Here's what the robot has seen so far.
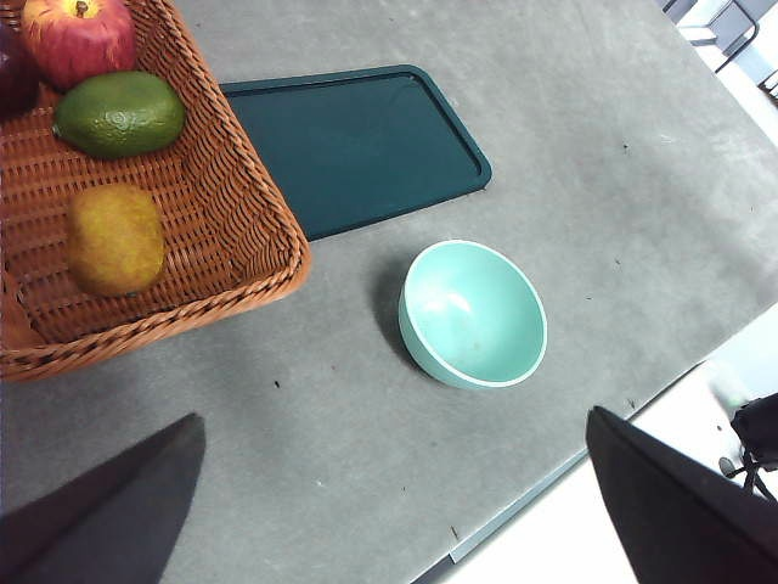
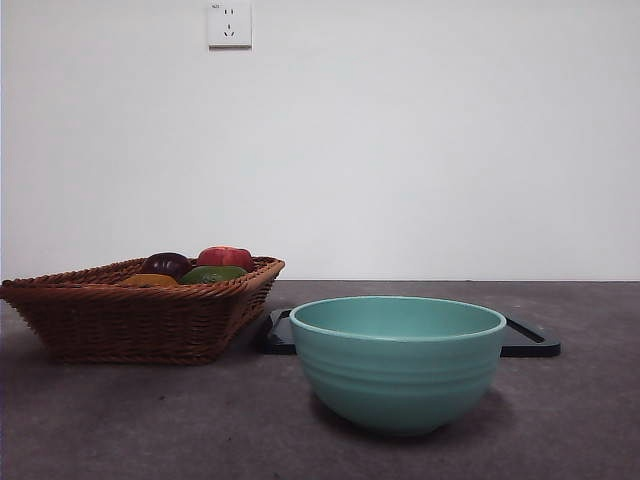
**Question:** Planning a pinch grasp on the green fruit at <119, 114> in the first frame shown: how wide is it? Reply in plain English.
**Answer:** Probably around 0.06 metres.

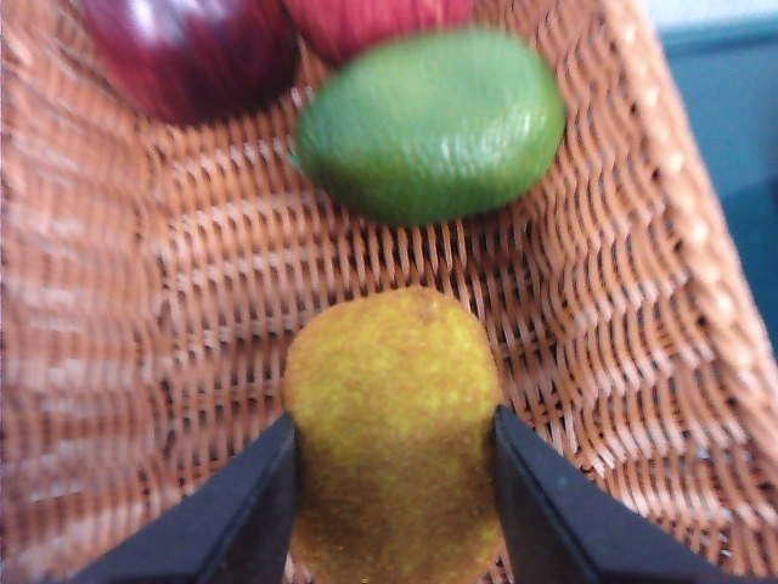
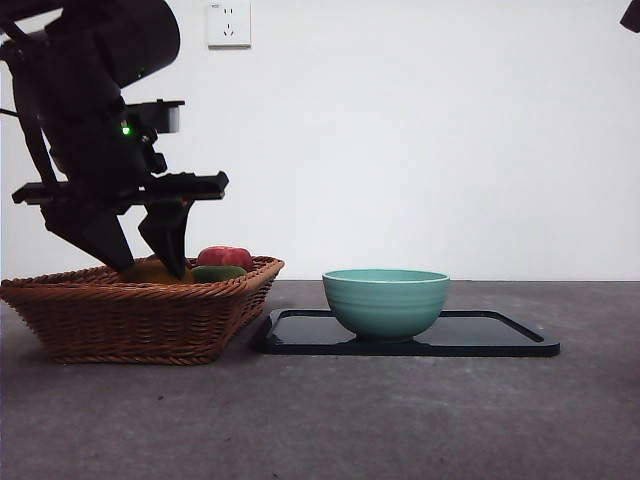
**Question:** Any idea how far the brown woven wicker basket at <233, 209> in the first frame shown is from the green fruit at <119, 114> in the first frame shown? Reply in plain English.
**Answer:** Close to 0.09 metres.

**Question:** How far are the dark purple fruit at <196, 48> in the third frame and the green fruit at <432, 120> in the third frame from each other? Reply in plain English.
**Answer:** Just about 0.07 metres.

